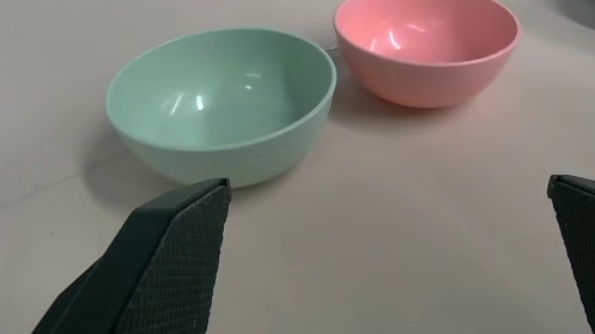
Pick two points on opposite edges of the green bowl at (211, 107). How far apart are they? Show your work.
Physical span ≈ 12.6 cm
Edges: (107, 107), (329, 107)
Span in the image = 329 − 107 = 222 px
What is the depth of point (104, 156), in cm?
30.9
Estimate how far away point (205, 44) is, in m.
0.335
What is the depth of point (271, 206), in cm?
27.2
